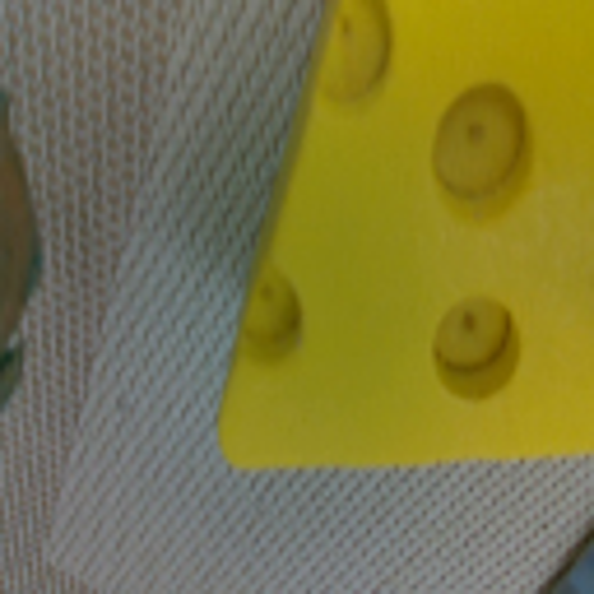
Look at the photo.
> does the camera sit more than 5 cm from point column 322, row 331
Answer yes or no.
yes
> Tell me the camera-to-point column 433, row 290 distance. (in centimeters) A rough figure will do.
8 cm
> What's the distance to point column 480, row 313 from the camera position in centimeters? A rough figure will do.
8 cm
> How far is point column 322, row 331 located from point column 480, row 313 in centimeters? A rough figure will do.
2 cm
